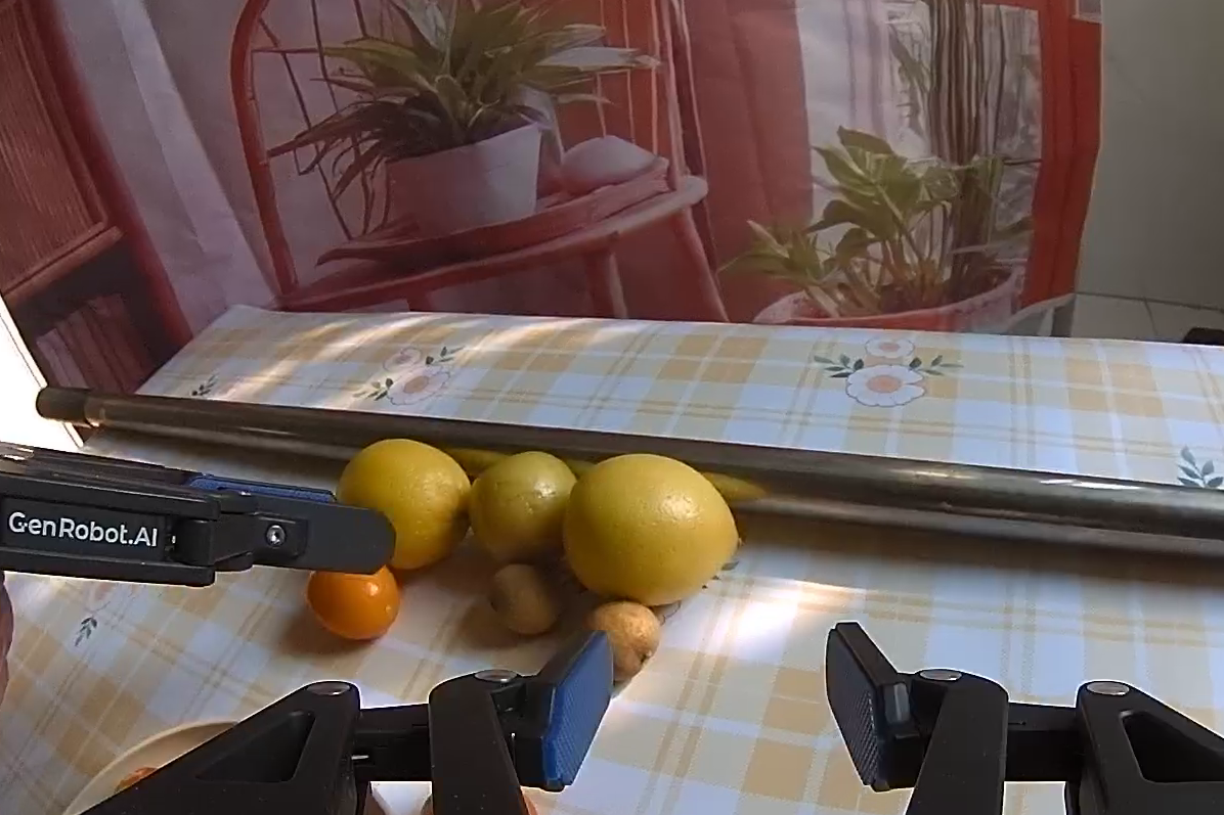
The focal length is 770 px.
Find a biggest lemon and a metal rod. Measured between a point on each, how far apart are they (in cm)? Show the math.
Biggest lemon: at (649, 529), depth ≈ 25.7 cm
Metal rod: at (762, 482), depth ≈ 29.6 cm
Gap across the image ≈ 4.3 cm
Depth gap = 29.6 − 25.7 = 3.9 cm
Straight-line distance = √(gap across the image² + depth gap²) = √(4.3² + 3.9²) = 5.8 cm
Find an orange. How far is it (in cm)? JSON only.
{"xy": [353, 606], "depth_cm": 27.2}
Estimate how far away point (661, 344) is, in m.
0.43
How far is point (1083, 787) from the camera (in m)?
0.07
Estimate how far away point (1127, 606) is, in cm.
24.8
